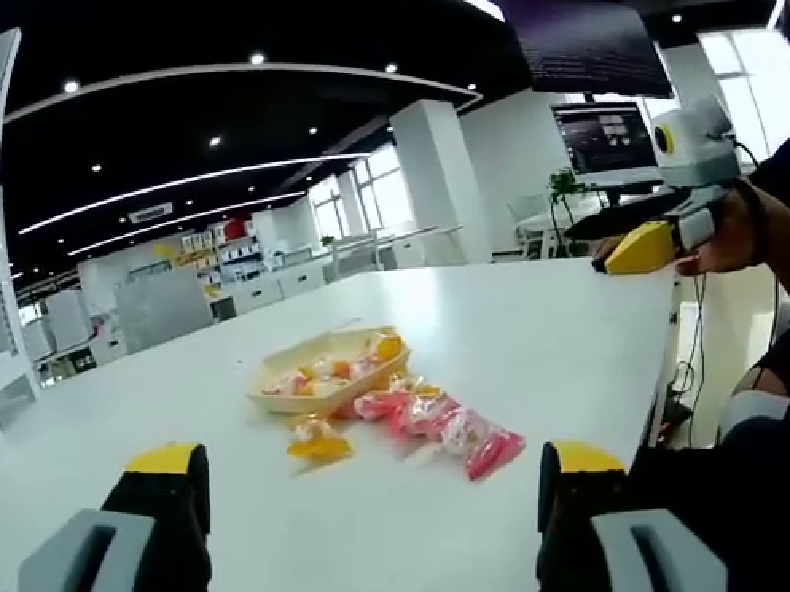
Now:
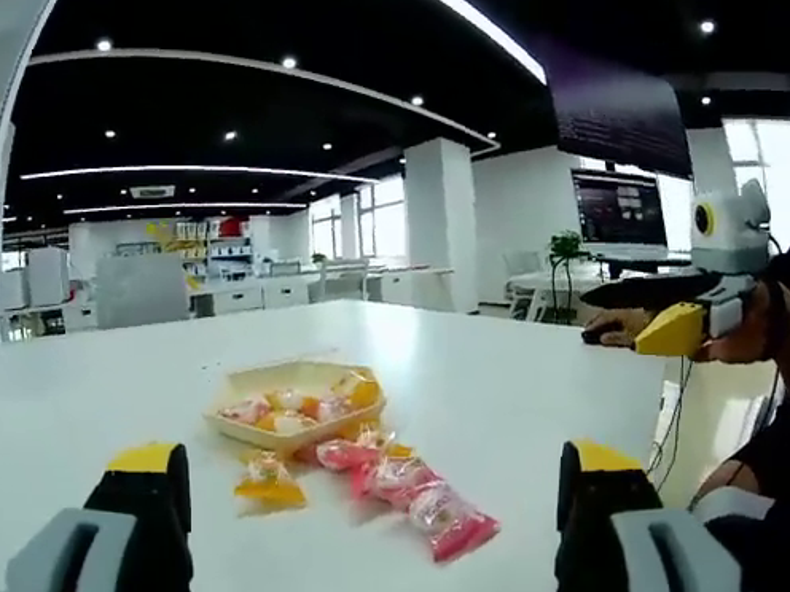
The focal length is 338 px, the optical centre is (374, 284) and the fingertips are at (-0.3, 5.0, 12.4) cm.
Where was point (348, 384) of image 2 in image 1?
[373, 343]
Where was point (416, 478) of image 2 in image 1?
[444, 409]
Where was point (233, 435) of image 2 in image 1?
[277, 410]
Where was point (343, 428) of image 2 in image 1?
[375, 381]
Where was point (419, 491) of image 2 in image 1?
[448, 418]
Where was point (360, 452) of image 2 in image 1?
[393, 398]
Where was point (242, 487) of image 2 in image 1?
[293, 448]
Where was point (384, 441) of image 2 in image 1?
[413, 385]
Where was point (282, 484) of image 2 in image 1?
[328, 439]
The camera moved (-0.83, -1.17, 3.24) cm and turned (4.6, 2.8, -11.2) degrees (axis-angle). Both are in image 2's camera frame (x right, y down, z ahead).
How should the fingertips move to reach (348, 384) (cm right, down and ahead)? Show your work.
Same point in image 1: (373, 343)
Lens distortion: too large to triangulate
Depth ≈ 38.1 cm
Right of the camera ≈ -3.0 cm
Down from the camera ≈ 11.6 cm
Offset = (right, down, depth) - fingertips = (-3.0, 11.6, 38.1) - (-0.3, 5.0, 12.4) = (-2.7, 6.6, 25.7) cm
If I closed now, would that point be between the fingertips? no
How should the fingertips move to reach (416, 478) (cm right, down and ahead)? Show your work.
Same point in image 1: (444, 409)
Lens distortion: too large to triangulate
Depth ≈ 21.4 cm
Right of the camera ≈ 3.1 cm
Down from the camera ≈ 14.0 cm
Offset = (right, down, depth) - fingertips = (3.1, 14.0, 21.4) - (-0.3, 5.0, 12.4) = (3.4, 9.0, 9.0) cm
If I closed now, would that point be between the fingertips? no
